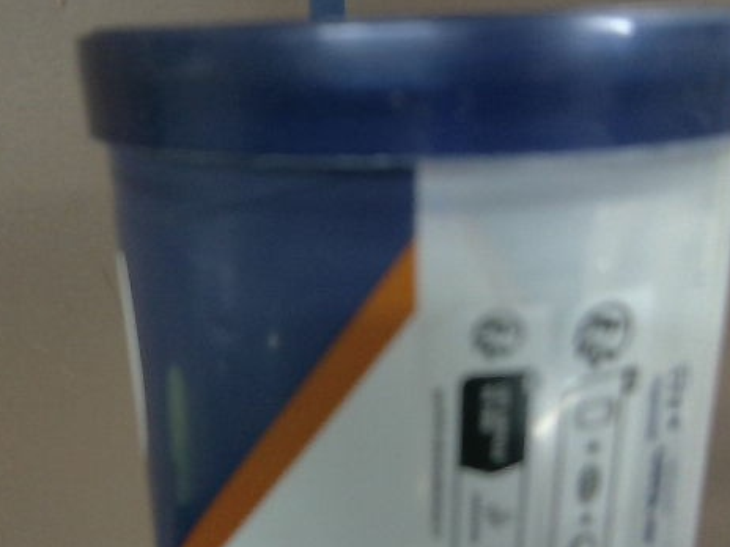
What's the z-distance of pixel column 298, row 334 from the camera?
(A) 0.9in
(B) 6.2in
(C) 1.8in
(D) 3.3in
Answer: (D)
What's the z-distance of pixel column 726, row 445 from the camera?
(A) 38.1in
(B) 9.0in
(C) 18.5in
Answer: (B)
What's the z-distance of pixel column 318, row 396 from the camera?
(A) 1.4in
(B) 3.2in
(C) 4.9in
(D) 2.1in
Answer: (B)
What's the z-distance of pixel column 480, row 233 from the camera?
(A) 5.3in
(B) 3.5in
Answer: (B)
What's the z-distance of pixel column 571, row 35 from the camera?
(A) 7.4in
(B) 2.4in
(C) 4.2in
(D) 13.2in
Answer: (C)
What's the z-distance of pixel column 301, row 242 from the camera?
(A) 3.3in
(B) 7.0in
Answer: (A)
